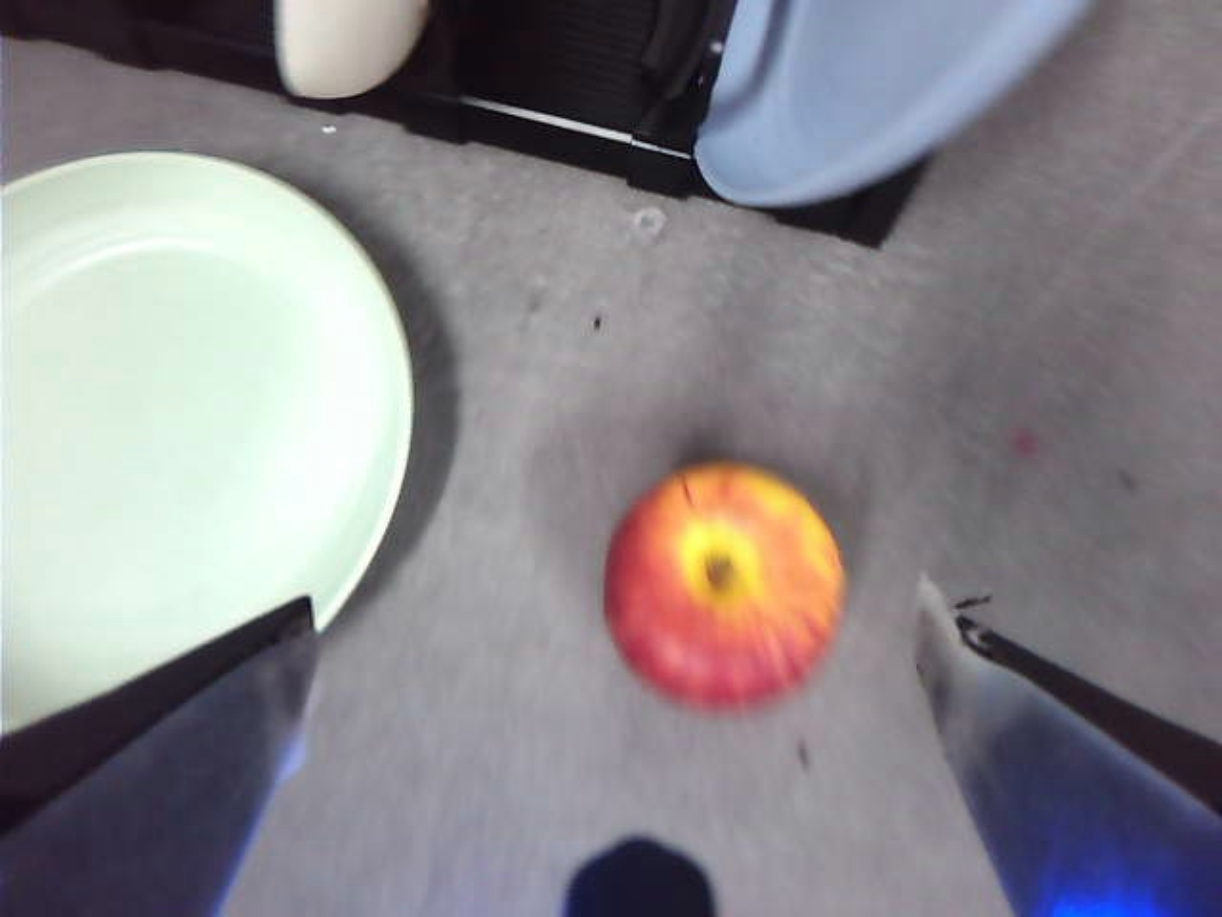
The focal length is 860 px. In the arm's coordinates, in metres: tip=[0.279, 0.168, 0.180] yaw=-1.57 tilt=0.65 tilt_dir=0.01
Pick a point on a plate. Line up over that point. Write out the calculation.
Plate: pixel (210, 373)
Where the gripper would land: (623, 658)
Offset right in the image ≈ -0.151 m
Offset up in the image ≈ 0.103 m
Image right, in the arm's axes = (cos(yaw), sin(yaw)) = (cos(-1.57), sin(-1.57)) = (0.001, -1.000)
Image up, in the arm's axes = (-sin(yaw), cos(yaw)) = (1.000, 0.001)
Move = offset right × image right + offset up × image up = -0.151 × (0.001, -1.000) + 0.103 × (1.000, 0.001) = (0.103, 0.151) m
Target = tip + move = (0.279, 0.168) + (0.103, 0.151) = (0.382, 0.319) m
Length of the move = √(0.103² + 0.151²) = 0.183 m
Lined up to begin with (within 0.02 m)? 0.183 ≥ 0.02, so no
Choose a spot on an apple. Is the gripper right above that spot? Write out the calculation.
Apple: pixel (722, 597)
Where the gripper would land: (623, 658)
Offset right in the image ≈ 0.027 m
Offset up in the image ≈ 0.017 m
Image right, in the arm's axes = (cos(yaw), sin(yaw)) = (cos(-1.57), sin(-1.57)) = (0.001, -1.000)
Image up, in the arm's axes = (-sin(yaw), cos(yaw)) = (1.000, 0.001)
Move = offset right × image right + offset up × image up = 0.027 × (0.001, -1.000) + 0.017 × (1.000, 0.001) = (0.017, -0.027) m
Target = tip + move = (0.279, 0.168) + (0.017, -0.027) = (0.296, 0.141) m
Length of the move = √(0.017² + (-0.027)²) = 0.032 m
Lined up (within 0.02 m)? 0.032 ≥ 0.02, so no
